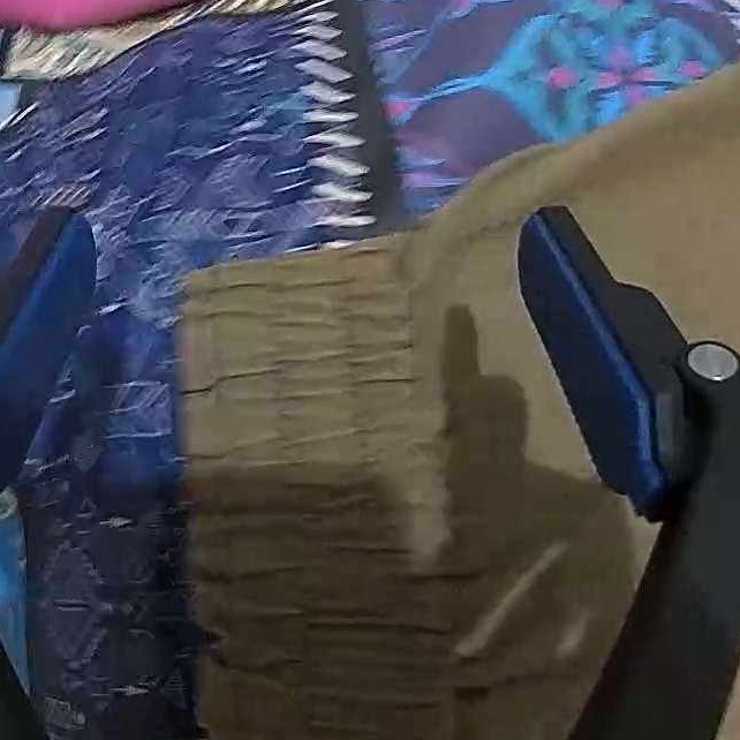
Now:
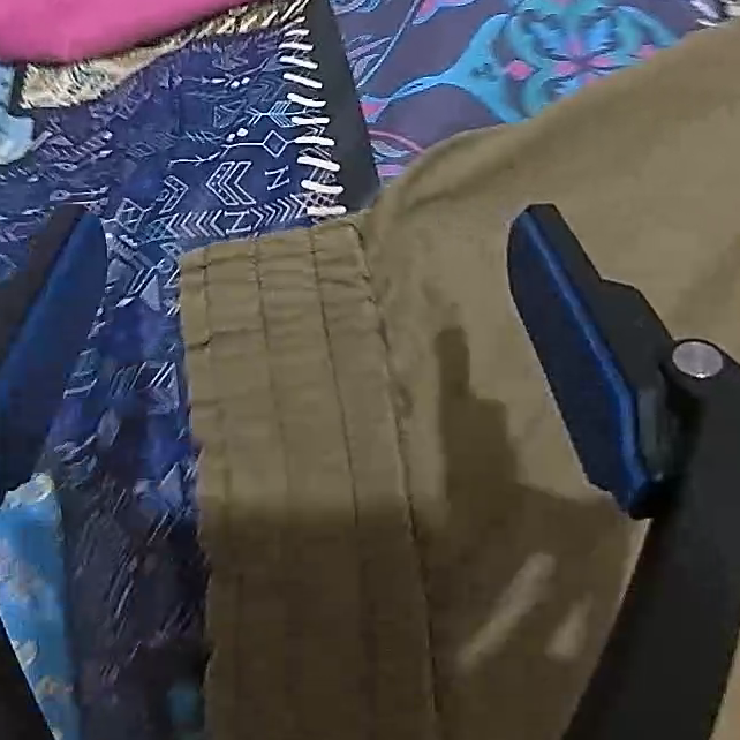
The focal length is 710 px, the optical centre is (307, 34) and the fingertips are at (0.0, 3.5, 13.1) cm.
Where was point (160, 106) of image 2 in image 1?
[162, 87]
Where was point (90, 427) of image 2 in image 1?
[66, 443]
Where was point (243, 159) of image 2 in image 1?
[253, 155]
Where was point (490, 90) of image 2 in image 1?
[531, 97]
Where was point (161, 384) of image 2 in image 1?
[150, 406]
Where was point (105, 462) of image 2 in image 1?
[81, 483]
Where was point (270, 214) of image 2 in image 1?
[281, 220]
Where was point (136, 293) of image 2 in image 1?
[125, 298]
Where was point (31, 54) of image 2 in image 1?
[23, 18]
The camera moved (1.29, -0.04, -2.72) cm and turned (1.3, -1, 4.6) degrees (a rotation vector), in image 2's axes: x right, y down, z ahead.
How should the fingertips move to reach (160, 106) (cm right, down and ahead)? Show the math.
In image 1: (162, 87)
Lens distortion: small
With the camera's turn undone = (162, 87) rotated by (-1.3, 1, -4.6) degrees = (180, 114)
Shift in x = 180 - 160 = 20 px
Pixels from centre = 180 - 307 = -127 px
Depth = (focal length * move right - pixels from centre * move ahead) / shift = (710 * 1.29 - (-127) * (-2.72)) / 20 = (915.9 - 345.44) / 20 = 570.46 / 20 = 28.5 cm
Right of the camera = (x - centre x) * depth / focal length = (160 - 307) * 28.5 / 710 = -5.9 cm
Down from the camera = (y - centre y) * depth / focal length = (106 - 34) * 28.5 / 710 = 2.9 cm
From the fingertips = (right, down, depth) - fingertips = (-5.9, 2.9, 28.5) - (0.0, 3.5, 13.1) = (-5.9, -0.6, 15.4) cm
Between the fingers? no
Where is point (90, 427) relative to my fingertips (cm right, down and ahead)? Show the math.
In image 1: (66, 443)
Lens distortion: too large to triangulate
Depth: about 19.6 cm
Right of the camera: about -7.0 cm
Down from the camera: about 12.7 cm
From the fingertips = (right, down, depth) - fingertips = (-7.0, 12.7, 19.6) - (0.0, 3.5, 13.1) = (-7.0, 9.2, 6.5) cm
Between the fingers? no
